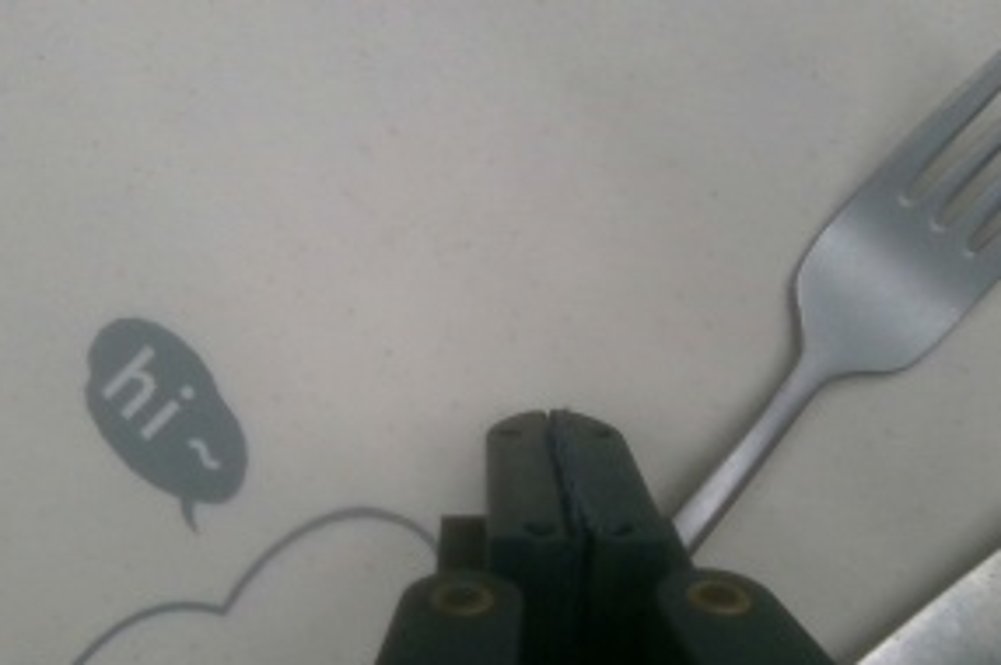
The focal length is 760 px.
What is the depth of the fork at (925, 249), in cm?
11.1
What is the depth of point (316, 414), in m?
0.114
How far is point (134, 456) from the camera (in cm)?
11.4
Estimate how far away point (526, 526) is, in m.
0.075
